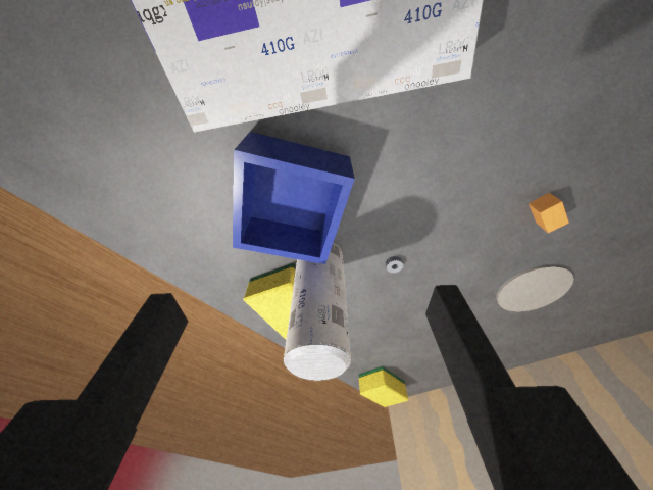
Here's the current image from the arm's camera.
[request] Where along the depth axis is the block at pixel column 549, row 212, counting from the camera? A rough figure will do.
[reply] approx. 0.24 m
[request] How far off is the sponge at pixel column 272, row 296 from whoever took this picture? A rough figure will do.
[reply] approx. 0.29 m
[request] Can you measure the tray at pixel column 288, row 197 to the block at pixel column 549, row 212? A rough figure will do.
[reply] approx. 0.25 m
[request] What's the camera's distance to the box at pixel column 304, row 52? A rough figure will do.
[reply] approx. 0.14 m
